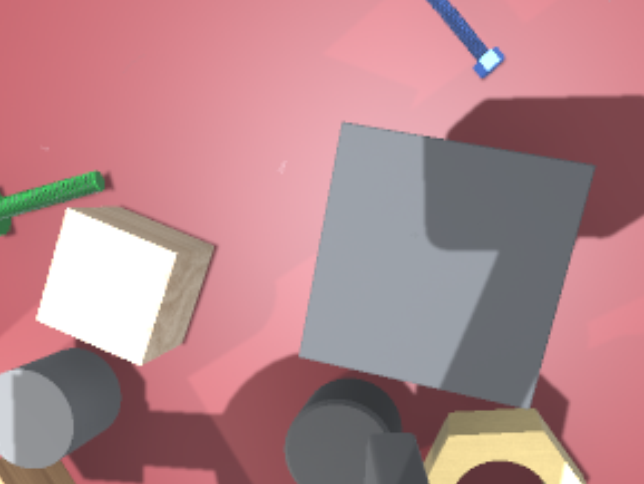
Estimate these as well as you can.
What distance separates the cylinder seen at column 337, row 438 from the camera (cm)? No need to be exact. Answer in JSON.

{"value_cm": 17}

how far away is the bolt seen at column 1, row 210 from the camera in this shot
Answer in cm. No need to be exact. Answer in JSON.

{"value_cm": 20}

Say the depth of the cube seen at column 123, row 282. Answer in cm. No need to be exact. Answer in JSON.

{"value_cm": 17}

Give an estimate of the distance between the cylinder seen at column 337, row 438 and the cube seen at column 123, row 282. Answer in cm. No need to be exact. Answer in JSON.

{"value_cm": 7}

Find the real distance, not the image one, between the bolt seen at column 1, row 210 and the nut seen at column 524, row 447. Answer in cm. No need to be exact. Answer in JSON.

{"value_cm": 15}

